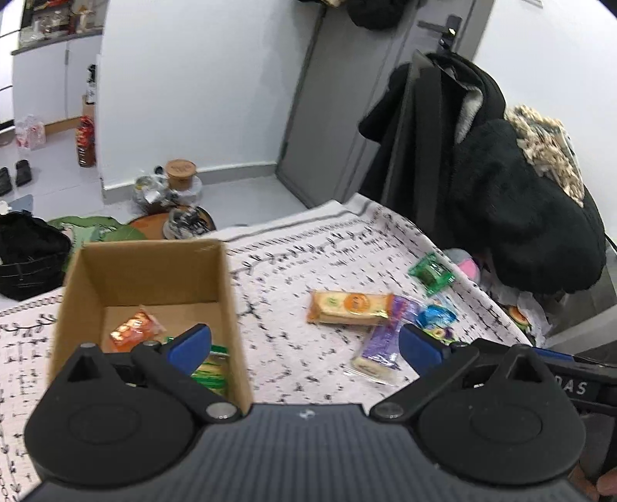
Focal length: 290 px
Of pixel (135, 297) and pixel (69, 295), which has the smaller depth?

pixel (69, 295)

Compare pixel (336, 295) with pixel (310, 192): which one is closer to the camera?

pixel (336, 295)

How far is pixel (340, 342) from where the picture was taken, in meters? Roughly is fine. Digits only.

0.33

What's the camera depth reading for pixel (522, 94), in meters? Roughly is fine. Digits only.

0.54

How much distance lies between pixel (135, 297) and pixel (522, 94), point to point, in meters? Roughly is fine. Digits only.

0.99

I need to know if pixel (314, 191) is closer than 0.8 m to the camera.

No

